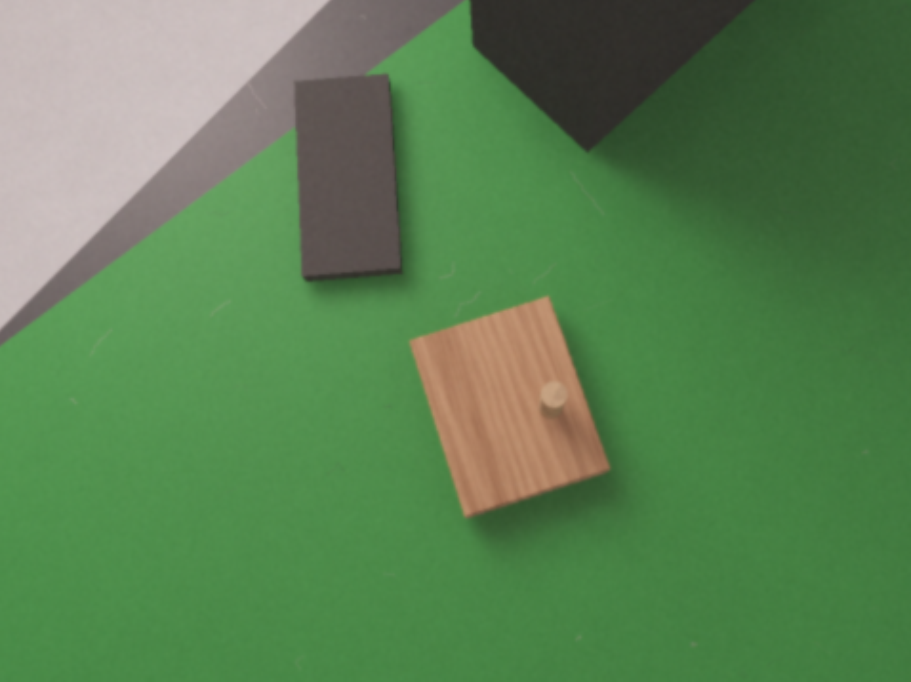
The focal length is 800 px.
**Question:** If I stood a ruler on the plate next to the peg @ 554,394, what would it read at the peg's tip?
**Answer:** 22mm

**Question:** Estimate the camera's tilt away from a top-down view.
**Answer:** 15 degrees

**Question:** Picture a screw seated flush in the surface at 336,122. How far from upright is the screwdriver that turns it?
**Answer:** 0 degrees

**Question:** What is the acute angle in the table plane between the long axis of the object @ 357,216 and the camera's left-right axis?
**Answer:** 86 degrees

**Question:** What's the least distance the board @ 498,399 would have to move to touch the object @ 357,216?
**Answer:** 27mm

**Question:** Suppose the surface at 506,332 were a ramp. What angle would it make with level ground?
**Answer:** 0 degrees

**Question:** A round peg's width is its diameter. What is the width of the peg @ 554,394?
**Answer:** 8mm

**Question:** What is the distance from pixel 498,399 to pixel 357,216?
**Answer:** 84mm

